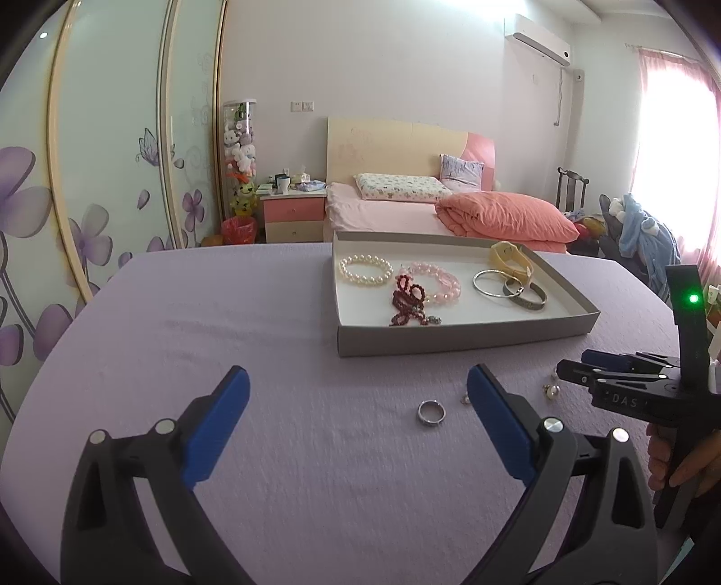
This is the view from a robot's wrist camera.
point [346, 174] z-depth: 79.2 inches
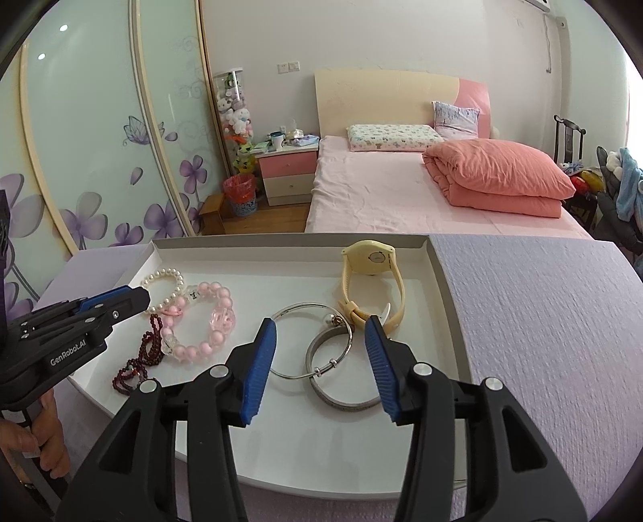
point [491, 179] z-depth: 29.8 inches
